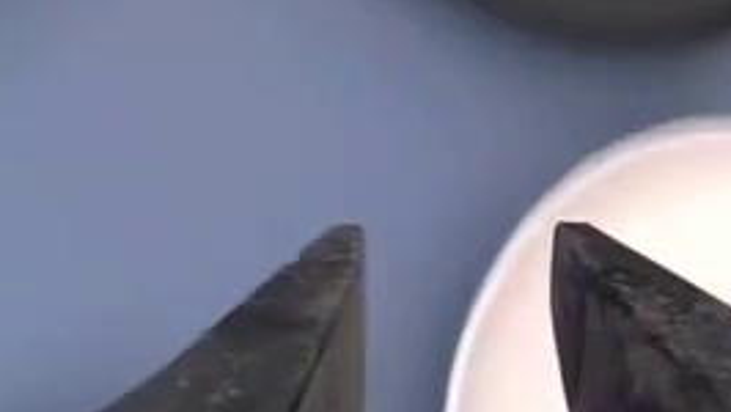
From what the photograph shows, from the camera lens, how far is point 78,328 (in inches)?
10.15

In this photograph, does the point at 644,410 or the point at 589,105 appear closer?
the point at 644,410

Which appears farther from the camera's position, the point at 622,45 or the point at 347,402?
the point at 622,45

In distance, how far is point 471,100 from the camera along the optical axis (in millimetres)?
289

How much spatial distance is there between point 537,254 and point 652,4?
0.097m

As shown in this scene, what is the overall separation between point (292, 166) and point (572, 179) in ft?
0.291

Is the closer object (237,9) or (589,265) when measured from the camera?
(589,265)

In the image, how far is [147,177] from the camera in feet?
0.874

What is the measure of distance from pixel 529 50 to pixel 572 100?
2.2 centimetres

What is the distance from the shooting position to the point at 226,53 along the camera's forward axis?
0.275m

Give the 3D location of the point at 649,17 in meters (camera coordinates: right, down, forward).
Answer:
(0.097, -0.064, 0.294)

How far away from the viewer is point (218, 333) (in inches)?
2.97

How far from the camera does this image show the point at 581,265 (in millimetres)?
90

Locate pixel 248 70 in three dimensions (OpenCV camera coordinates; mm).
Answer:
(-36, -43, 276)

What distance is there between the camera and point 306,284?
8.4 centimetres

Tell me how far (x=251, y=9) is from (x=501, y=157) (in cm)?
9.3

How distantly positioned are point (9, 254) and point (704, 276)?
0.698ft

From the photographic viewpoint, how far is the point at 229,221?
10.61 inches

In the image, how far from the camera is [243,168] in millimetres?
272

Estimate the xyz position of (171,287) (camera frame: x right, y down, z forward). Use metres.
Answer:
(-0.056, 0.023, 0.264)
